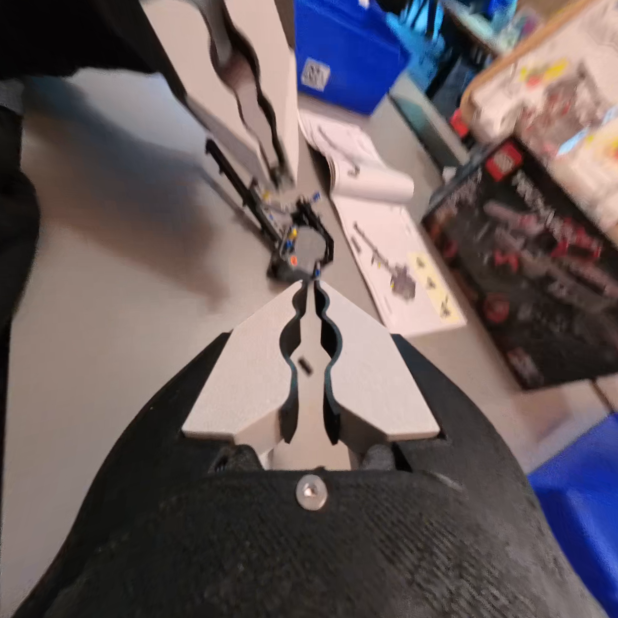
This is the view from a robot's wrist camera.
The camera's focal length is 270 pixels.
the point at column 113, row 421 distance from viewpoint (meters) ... 0.158
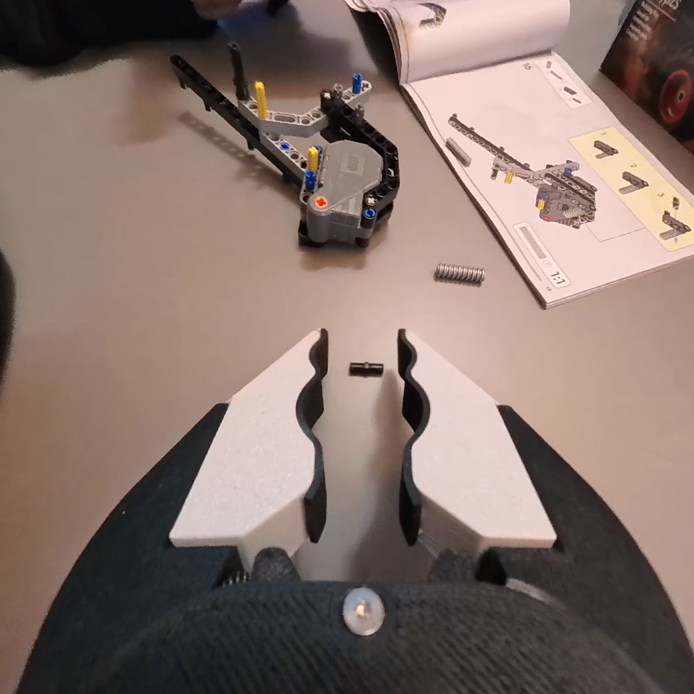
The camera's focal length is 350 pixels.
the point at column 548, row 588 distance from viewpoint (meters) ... 0.052
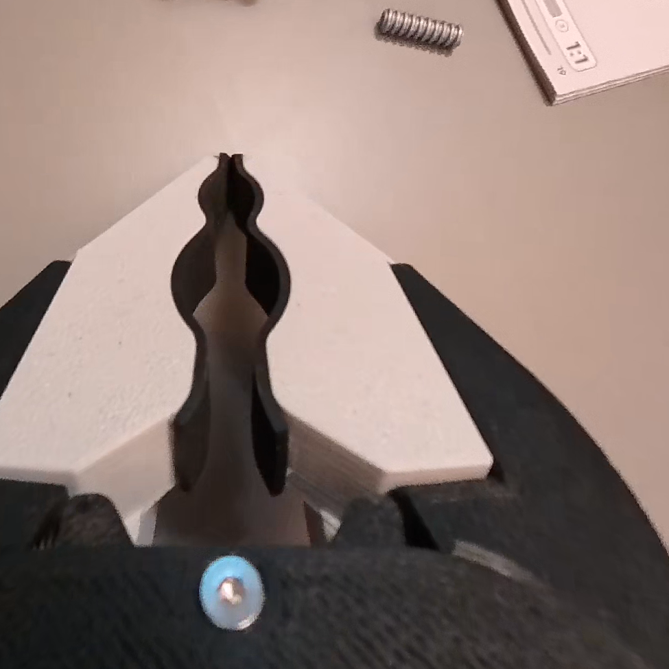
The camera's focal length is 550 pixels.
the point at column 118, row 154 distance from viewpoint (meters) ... 0.136
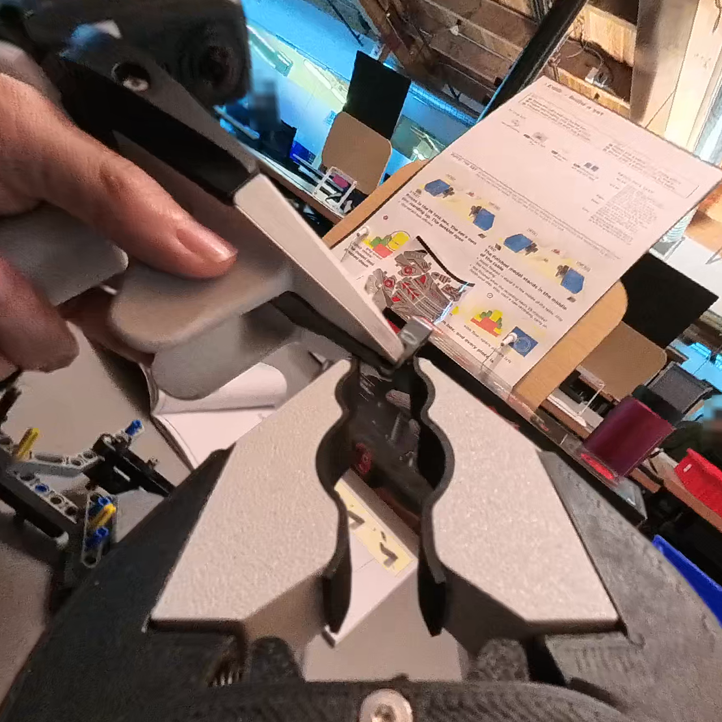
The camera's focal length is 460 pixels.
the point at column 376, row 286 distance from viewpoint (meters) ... 0.546
